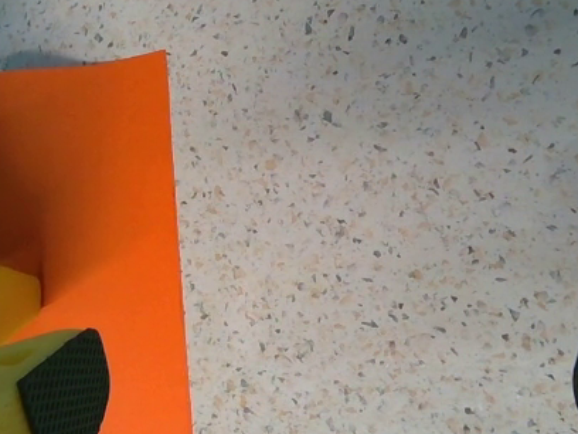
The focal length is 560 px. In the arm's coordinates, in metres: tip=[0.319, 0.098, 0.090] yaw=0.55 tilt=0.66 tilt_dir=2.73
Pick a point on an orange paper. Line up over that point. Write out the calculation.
Orange paper: pixel (77, 139)
Going straight down, the gripper lands at: (450, 282)
Offset right in the picture ≈ -0.155 m
Offset up in the picture ≈ 0.050 m
Picture right, in the arm's axes = (cos(yaw), sin(yaw)) = (cos(0.55), sin(0.55)) = (0.853, 0.523)
Picture up, in the arm's axes = (-sin(yaw), cos(yaw)) = (-0.523, 0.853)
Move = offset right × picture right + offset up × picture up = -0.155 × (0.853, 0.523) + 0.050 × (-0.523, 0.853) = (-0.158, -0.038) m
New position = tip + move = (0.319, 0.098) + (-0.158, -0.038) = (0.161, 0.060) m
Distance to move = √((-0.158)² + (-0.038)²) = 0.163 m
Already lined up (within 0.02 m)? 0.163 ≥ 0.02, so no
